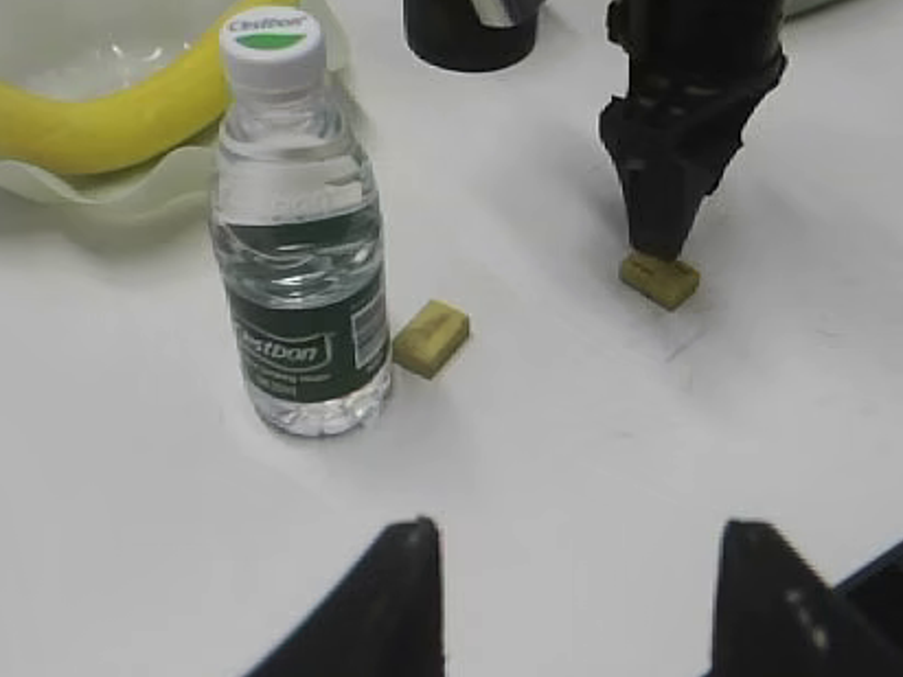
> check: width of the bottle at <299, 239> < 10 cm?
yes
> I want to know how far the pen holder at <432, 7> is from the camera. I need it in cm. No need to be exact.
59 cm
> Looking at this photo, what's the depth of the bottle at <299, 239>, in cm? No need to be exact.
36 cm
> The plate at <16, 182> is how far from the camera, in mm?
480 mm
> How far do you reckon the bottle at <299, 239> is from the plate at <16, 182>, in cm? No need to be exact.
20 cm
